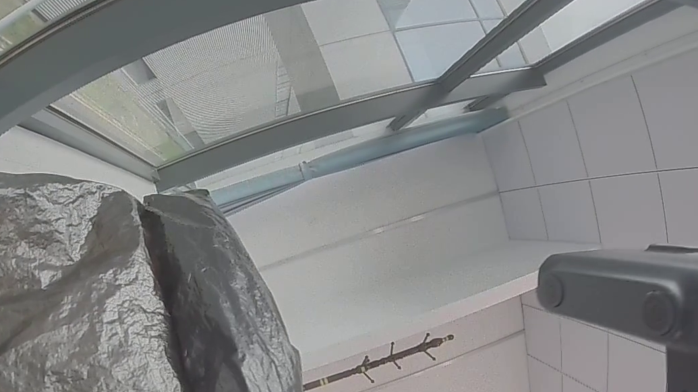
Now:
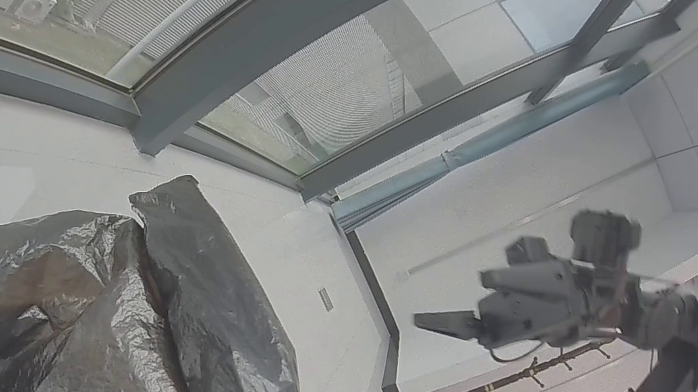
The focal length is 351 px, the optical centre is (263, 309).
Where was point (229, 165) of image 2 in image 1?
[79, 151]
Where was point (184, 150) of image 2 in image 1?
[32, 133]
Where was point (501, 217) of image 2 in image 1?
[350, 227]
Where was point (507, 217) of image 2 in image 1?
[356, 228]
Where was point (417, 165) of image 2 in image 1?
[275, 170]
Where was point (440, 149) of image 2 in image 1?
[299, 159]
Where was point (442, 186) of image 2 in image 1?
[297, 193]
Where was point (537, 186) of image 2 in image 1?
[385, 204]
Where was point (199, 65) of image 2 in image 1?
[51, 55]
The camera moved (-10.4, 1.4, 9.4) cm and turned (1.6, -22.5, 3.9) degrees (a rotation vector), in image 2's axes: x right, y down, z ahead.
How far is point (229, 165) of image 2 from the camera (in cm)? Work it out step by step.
Match in image 1: (79, 151)
Lens distortion: too large to triangulate
Estimated depth ≈ 131.1 cm
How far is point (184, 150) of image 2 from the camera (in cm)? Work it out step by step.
Match in image 1: (32, 133)
Lens distortion: too large to triangulate
Estimated depth ≈ 102.9 cm
